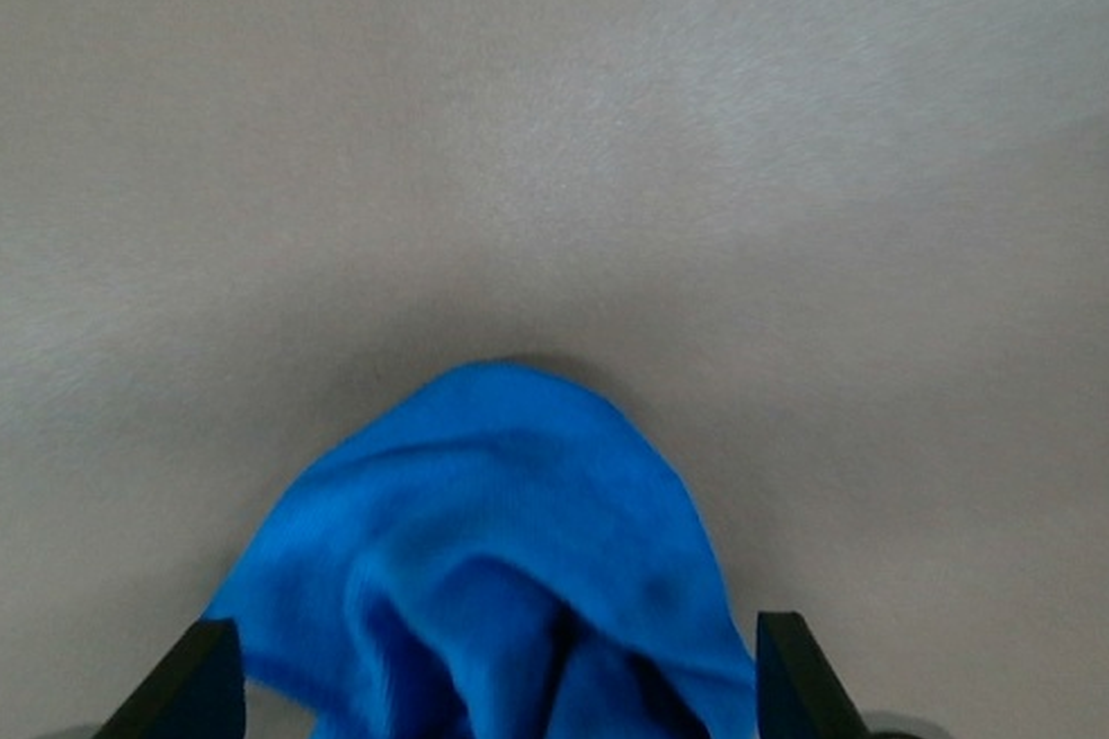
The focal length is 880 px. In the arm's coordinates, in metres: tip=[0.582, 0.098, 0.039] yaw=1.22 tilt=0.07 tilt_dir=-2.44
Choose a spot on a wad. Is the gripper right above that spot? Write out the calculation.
Wad: pixel (497, 616)
Spot straight below the gripper: (500, 631)
Offset right in the picture ≈ -0.001 m
Offset up in the picture ≈ 0.002 m
Picture right, in the arm's axes = (cos(yaw), sin(yaw)) = (cos(1.22), sin(1.22)) = (0.344, 0.939)
Picture up, in the arm's axes = (-sin(yaw), cos(yaw)) = (-0.939, 0.344)
Move = offset right * picture right + offset up * picture up = -0.001 * (0.344, 0.939) + 0.002 * (-0.939, 0.344) = (-0.002, 0.000) m
New position = tip + move = (0.582, 0.098) + (-0.002, 0.000) = (0.580, 0.098) m
Distance to move = sqrt((-0.002)^2 + 0.000^2) = 0.002 m
Lined up (within 0.02 m)? 0.002 < 0.02, so yes
